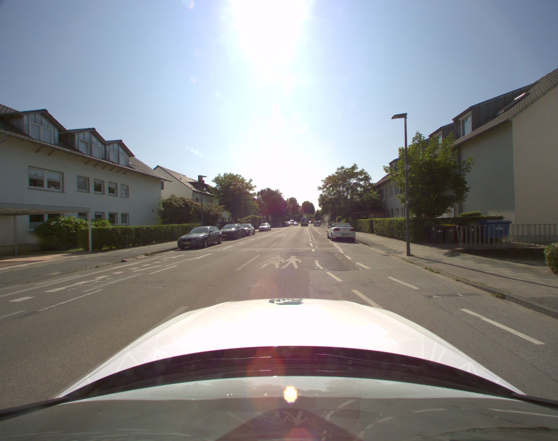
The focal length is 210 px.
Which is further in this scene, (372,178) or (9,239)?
(372,178)

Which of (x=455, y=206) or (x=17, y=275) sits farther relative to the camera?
(x=455, y=206)

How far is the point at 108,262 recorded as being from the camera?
9.23 m

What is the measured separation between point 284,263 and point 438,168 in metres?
11.1

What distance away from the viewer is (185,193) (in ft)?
105

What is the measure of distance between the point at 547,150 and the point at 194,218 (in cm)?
2879

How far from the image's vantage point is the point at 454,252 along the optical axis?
8.80 metres

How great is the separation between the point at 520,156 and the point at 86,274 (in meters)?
20.4

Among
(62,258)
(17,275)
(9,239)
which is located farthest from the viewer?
(9,239)

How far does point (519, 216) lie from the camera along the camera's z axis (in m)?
11.3

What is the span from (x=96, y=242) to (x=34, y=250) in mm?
4030

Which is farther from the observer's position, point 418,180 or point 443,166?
point 418,180

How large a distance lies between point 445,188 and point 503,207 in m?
3.68

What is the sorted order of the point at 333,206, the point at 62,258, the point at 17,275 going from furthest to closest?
the point at 333,206 → the point at 62,258 → the point at 17,275

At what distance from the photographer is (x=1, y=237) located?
12121 mm

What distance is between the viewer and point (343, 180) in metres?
32.5

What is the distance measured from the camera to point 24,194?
1317 cm

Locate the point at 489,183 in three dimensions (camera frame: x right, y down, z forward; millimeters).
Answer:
(12776, -2198, 12948)

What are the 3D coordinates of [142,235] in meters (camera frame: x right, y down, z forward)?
(-10.20, 1.20, 15.16)

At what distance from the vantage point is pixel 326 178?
116 feet

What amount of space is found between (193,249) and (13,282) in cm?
718

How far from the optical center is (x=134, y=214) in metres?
21.5

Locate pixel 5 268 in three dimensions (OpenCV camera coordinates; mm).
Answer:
(-10365, 1823, 7788)
